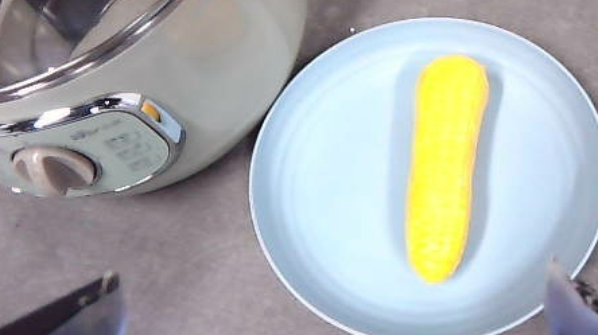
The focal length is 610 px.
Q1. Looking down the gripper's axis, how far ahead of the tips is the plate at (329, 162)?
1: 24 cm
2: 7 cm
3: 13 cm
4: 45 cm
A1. 1: 24 cm

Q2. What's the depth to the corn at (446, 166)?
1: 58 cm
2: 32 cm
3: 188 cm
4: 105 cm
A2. 2: 32 cm

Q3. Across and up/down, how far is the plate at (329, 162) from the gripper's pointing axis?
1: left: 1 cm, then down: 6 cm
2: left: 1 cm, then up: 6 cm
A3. 1: left: 1 cm, then down: 6 cm

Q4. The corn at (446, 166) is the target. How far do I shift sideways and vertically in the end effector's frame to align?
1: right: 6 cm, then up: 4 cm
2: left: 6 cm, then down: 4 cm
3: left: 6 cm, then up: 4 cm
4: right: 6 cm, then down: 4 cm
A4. 4: right: 6 cm, then down: 4 cm

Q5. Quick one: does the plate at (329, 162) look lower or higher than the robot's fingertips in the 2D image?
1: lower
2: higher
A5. 2: higher

